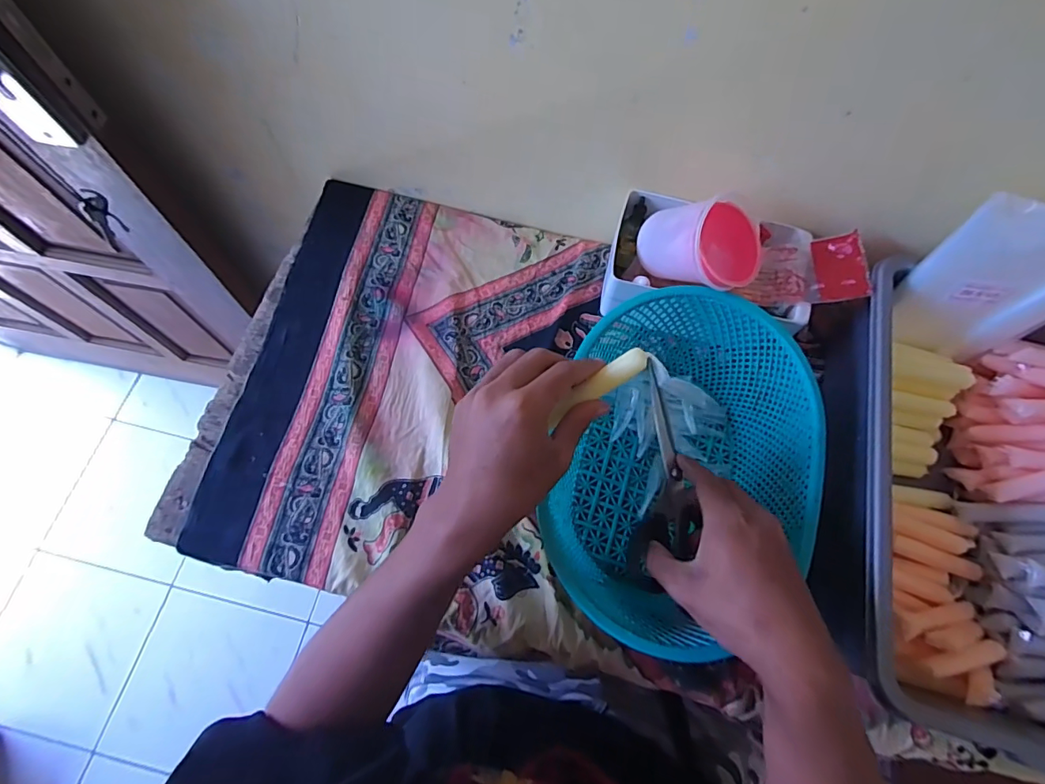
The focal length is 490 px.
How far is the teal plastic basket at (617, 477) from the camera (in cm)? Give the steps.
Edge pixels: (688, 286), (688, 664)
True size ≈ 34.4 cm
Size in the image = 664 - 286 = 378 px
Depth = focal length * true size / size in the image = 490 * 34.4 / 378 = 44.6 cm
